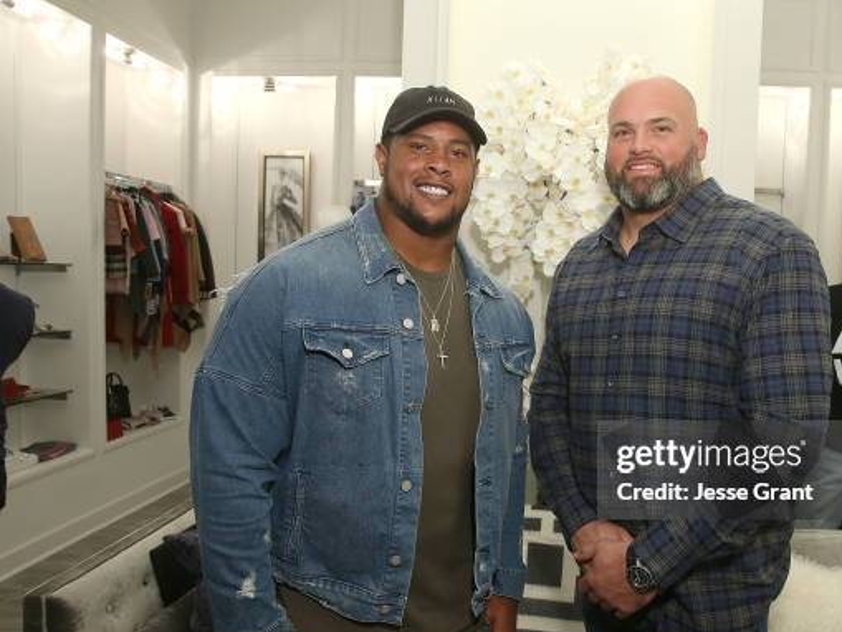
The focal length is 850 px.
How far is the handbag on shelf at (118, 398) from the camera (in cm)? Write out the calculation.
Opposite edges: (116, 372), (119, 419)
Real size ≈ 28.0 cm
Apparent size = √((119 - 116)² + (419 - 372)²) = 47 px
Depth = focal length · real size / apparent size = 850 · 28.0 / 47 = 506.4 cm
